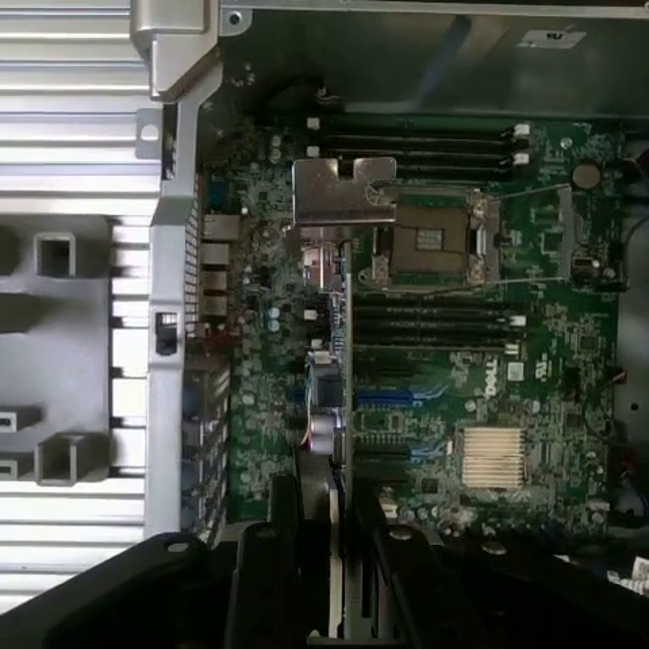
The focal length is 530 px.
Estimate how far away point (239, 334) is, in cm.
39.3
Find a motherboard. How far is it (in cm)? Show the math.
Location: (479, 318)
Edge pixels: (219, 321), (615, 329)
Size in the image = sqrt((615 - 219)^2 + (329 - 321)^2) = 396 px
True size: about 28.9 cm
Depth = focal length * true size / size in the image = 530 * 28.9 / 396 = 38.7 cm
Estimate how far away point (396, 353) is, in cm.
39.1
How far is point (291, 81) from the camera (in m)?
0.339
